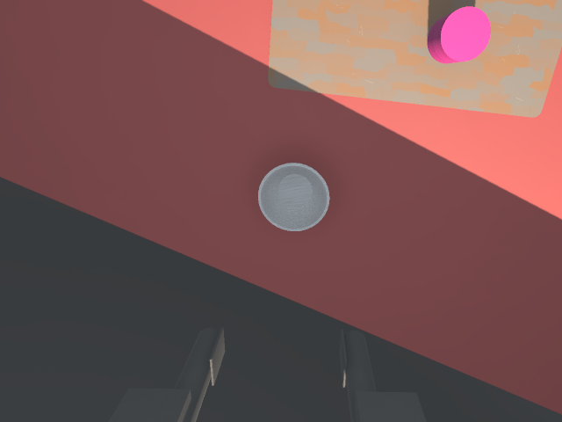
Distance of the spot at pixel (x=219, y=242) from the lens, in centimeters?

~47.0 centimeters.

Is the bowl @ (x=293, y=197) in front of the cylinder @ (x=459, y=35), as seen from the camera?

No.

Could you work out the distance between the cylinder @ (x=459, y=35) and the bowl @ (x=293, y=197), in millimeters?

~240 millimeters.

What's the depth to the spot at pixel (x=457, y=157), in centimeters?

~40.4 centimeters.

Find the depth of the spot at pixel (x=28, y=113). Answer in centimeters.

~43.7 centimeters.

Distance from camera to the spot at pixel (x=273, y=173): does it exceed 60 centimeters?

No.

